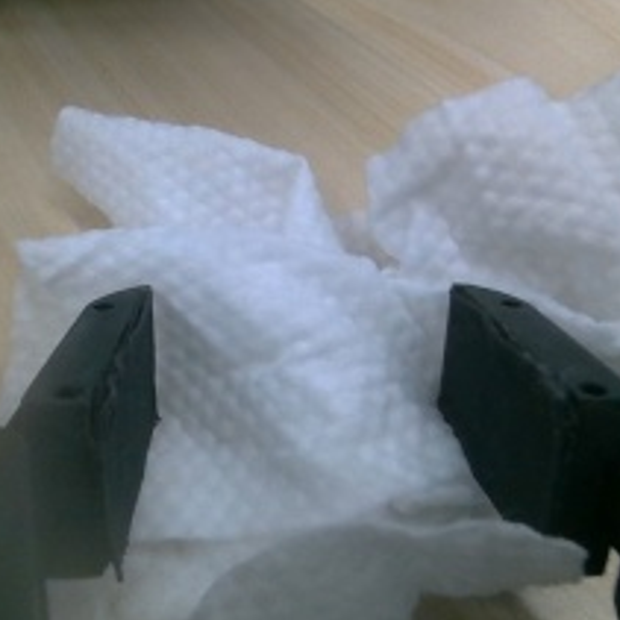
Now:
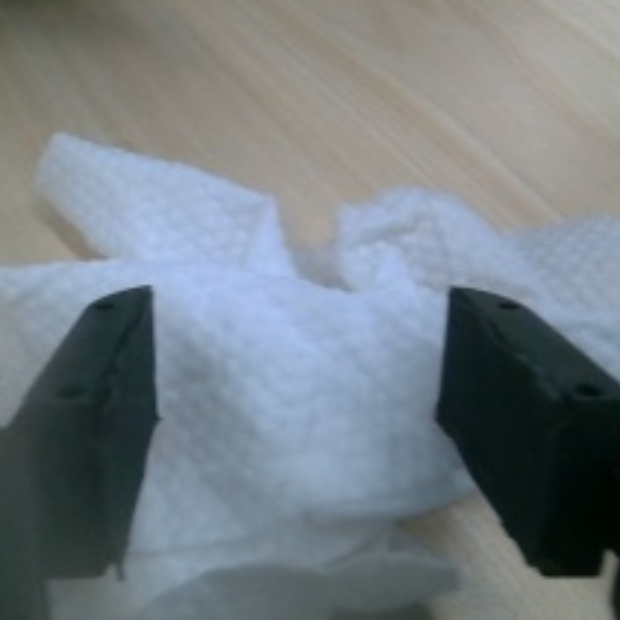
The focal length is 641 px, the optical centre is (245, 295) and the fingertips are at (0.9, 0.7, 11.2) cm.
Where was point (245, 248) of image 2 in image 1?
[280, 216]
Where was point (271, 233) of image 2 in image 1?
[307, 198]
